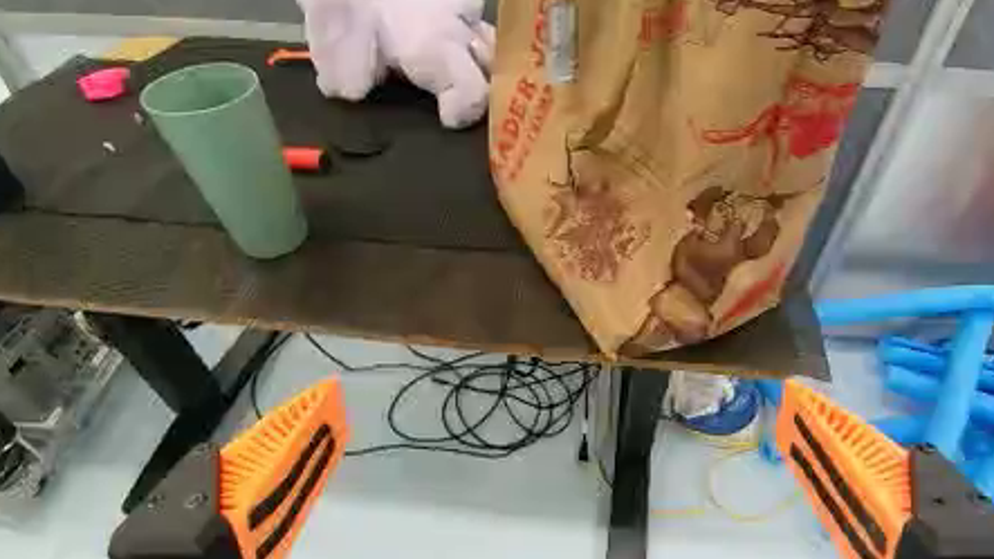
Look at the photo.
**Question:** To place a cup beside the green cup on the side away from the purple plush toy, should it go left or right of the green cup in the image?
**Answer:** Left.

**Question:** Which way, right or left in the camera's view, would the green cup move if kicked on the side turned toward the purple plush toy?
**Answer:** Left.

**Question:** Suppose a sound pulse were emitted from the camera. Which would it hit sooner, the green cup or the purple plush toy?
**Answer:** The green cup.

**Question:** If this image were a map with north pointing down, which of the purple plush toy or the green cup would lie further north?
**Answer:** The green cup.

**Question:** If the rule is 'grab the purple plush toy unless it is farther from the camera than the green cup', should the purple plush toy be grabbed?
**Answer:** No.

